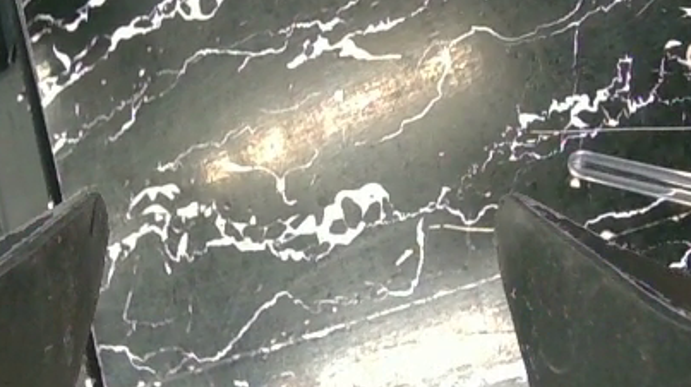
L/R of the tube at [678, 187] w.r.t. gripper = Right
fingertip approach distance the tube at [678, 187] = 83 millimetres
